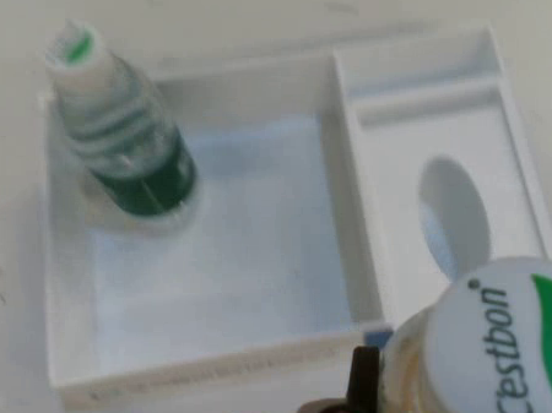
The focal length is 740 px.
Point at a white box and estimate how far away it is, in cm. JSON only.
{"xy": [310, 180], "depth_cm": 53.9}
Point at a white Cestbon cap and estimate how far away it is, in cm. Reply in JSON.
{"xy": [526, 351], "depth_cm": 13.9}
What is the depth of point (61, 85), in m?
0.37
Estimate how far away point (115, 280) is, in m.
0.52
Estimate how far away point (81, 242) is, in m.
0.51
